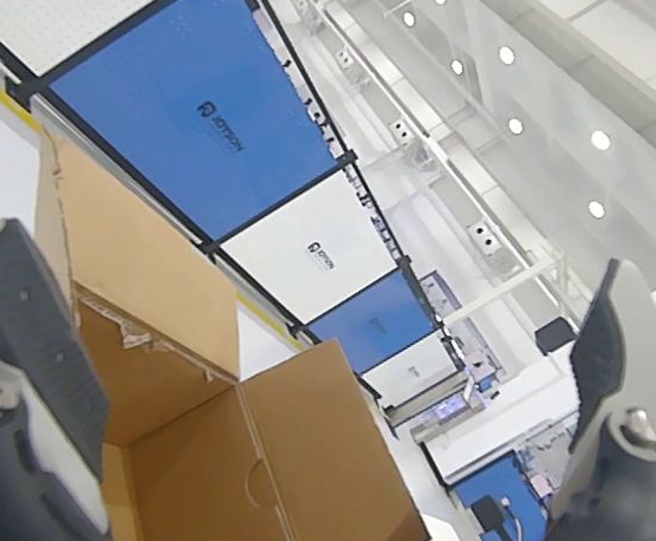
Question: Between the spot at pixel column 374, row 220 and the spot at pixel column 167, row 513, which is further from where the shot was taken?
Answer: spot at pixel column 374, row 220

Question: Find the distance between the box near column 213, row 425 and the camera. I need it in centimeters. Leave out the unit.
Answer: 62.7

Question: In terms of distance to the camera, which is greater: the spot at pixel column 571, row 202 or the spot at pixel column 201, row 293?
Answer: spot at pixel column 571, row 202

